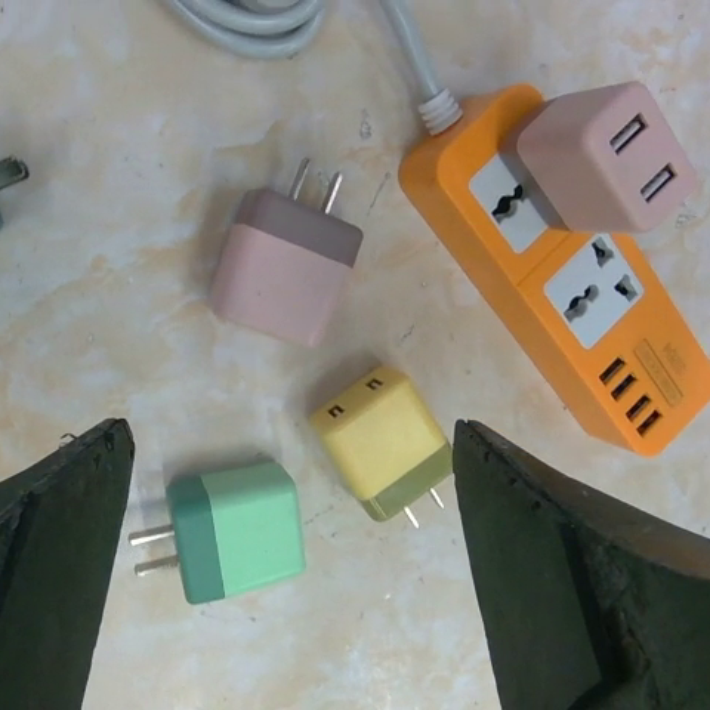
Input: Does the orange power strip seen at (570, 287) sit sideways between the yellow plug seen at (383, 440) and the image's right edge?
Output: Yes
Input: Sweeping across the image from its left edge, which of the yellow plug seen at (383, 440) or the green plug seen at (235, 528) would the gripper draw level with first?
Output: The green plug
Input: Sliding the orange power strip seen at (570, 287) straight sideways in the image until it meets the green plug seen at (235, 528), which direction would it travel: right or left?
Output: Left
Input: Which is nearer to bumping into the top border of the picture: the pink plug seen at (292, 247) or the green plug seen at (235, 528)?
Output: The pink plug
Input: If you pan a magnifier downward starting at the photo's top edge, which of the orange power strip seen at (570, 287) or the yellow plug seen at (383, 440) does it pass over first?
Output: The orange power strip
